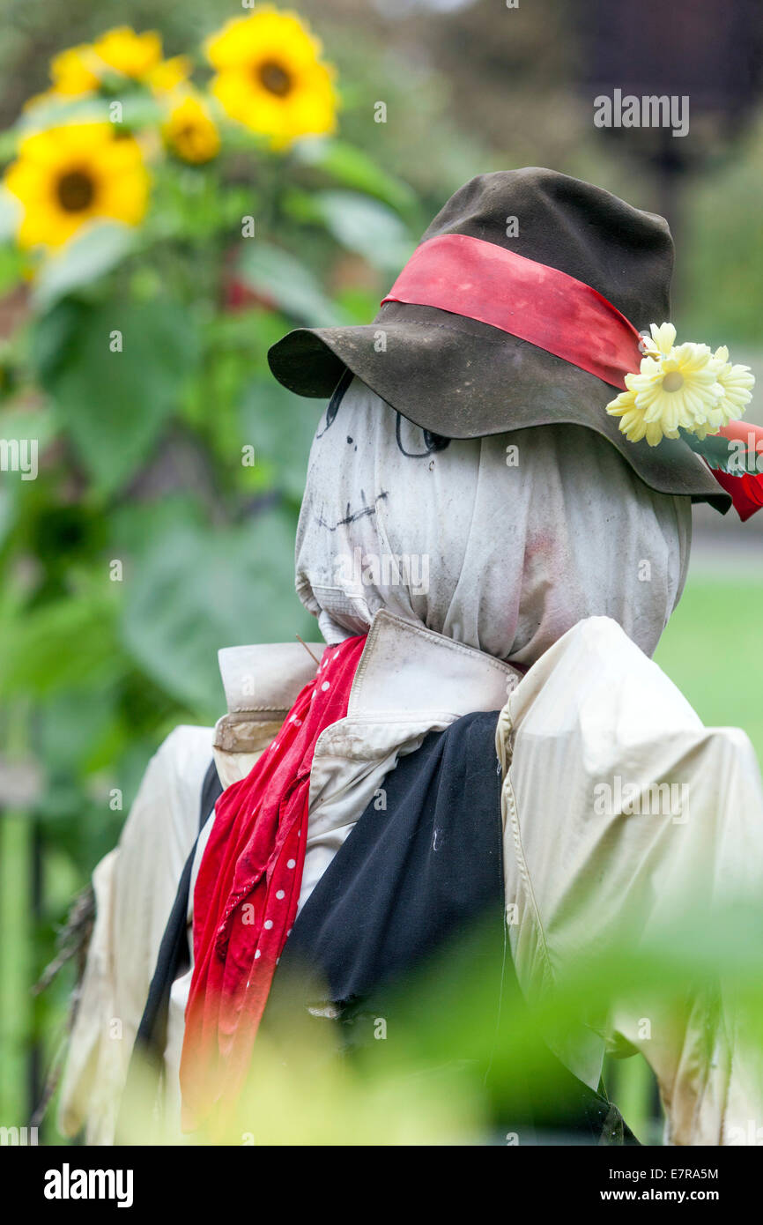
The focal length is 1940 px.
Which is farther from the spot the photo was taken from, the green leaf at (210, 602) or the red polka dot scarf? Answer in a sentence.
Out of the green leaf at (210, 602) and the red polka dot scarf, the one further from the camera is the green leaf.
Which one's further back, the jacket sleeve at (129, 932) or the stained white cloth at (484, 533)? Answer in a sentence.
Depth comparison of the jacket sleeve at (129, 932) and the stained white cloth at (484, 533): the farther is the jacket sleeve.
